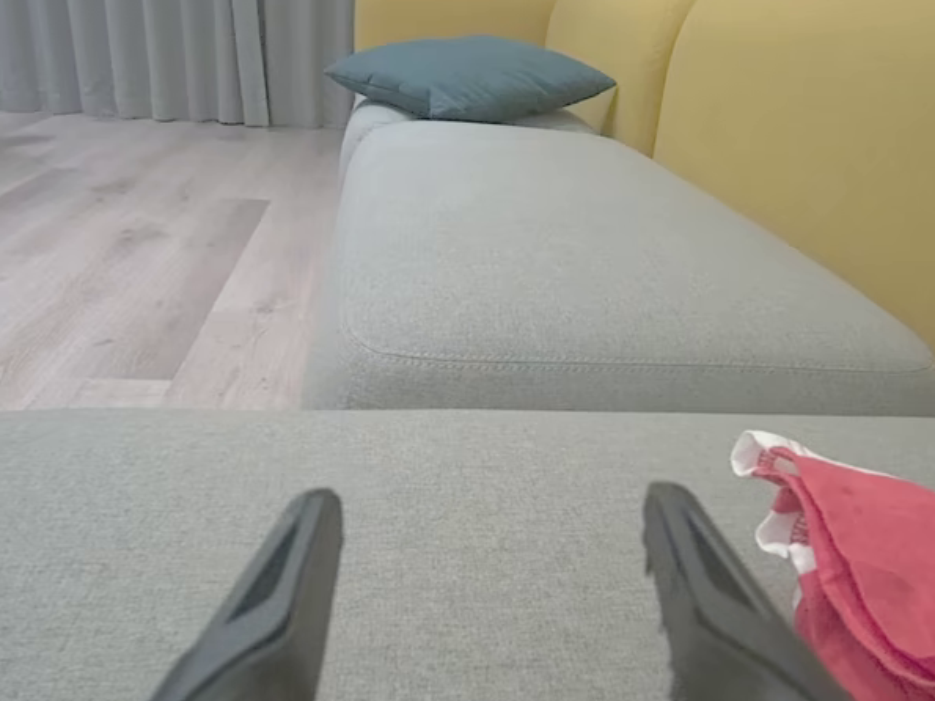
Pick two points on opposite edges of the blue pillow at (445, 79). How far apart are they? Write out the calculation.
Actual size ≈ 62.8 cm
Edges: (333, 79), (612, 79)
Size in the image = 612 − 333 = 279 px
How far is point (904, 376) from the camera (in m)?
0.661
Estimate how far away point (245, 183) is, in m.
2.466
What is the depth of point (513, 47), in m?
1.744
